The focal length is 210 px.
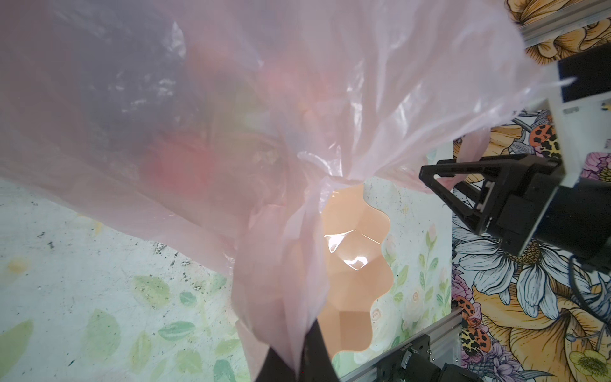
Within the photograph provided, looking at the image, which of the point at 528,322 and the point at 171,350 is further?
the point at 528,322

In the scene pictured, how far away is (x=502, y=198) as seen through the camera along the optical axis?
0.596ft

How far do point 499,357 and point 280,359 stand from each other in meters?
0.872

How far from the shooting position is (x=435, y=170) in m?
0.223

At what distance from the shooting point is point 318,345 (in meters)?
0.066

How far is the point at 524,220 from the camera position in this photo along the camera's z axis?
173mm

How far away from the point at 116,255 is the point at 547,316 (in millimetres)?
884

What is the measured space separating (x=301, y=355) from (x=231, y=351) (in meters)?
0.280

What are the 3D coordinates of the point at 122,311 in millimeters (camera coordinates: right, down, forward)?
(-179, 123, 220)

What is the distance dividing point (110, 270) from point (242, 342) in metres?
0.176

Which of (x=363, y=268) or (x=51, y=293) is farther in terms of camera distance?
(x=363, y=268)

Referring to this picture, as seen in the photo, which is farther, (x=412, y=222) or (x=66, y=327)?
(x=412, y=222)

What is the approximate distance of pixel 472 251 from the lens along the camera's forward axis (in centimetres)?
65.7

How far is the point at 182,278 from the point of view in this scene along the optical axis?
0.819 feet

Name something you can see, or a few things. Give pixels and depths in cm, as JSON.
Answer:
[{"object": "rigid peach-pink faceted bowl", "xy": [354, 258], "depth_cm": 37.2}]

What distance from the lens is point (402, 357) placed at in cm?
47.5

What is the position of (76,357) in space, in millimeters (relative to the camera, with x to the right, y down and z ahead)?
(-207, 153, 201)

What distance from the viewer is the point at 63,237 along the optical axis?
0.197m
